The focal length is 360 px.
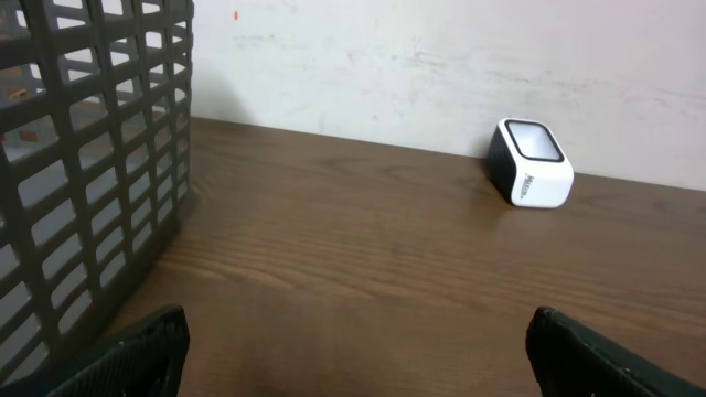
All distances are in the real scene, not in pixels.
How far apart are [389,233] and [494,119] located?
30.7 cm

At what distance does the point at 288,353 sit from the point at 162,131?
0.19 m

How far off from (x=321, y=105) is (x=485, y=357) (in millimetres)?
435

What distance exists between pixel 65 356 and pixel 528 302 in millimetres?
361

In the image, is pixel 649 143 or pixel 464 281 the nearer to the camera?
pixel 464 281

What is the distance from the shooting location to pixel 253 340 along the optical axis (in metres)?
0.27

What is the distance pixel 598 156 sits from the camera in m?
0.60

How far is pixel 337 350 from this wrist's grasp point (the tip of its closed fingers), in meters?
0.19

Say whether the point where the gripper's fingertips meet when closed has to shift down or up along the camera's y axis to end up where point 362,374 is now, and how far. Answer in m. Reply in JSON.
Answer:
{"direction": "down", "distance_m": 0.093}

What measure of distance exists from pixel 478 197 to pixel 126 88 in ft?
1.37

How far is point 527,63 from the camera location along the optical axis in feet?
1.75

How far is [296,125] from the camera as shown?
1.958 feet

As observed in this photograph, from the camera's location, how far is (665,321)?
346 mm

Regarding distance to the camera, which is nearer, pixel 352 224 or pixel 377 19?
pixel 352 224

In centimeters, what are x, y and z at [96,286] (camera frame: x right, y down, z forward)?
(-16.2, 5.5, 22.2)

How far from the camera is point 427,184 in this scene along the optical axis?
507 millimetres

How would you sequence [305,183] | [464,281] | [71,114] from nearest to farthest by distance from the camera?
[71,114]
[464,281]
[305,183]

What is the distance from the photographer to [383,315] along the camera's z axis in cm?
30.3

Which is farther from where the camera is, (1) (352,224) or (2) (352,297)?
(1) (352,224)

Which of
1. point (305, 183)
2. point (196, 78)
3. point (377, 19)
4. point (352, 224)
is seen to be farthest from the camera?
point (196, 78)

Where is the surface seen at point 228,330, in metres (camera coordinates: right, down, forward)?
(-0.096, 0.099, 0.270)

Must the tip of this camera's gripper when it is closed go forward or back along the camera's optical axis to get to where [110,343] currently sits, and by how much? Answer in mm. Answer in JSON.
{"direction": "back", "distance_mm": 25}

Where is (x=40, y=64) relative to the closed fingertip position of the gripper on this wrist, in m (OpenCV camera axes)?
(-0.129, -0.089, 0.051)

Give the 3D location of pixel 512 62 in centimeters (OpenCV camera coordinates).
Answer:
(23.6, -20.5, 53.4)

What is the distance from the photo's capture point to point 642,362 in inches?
2.57

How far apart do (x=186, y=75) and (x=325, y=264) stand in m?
0.20

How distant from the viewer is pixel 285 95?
572 millimetres
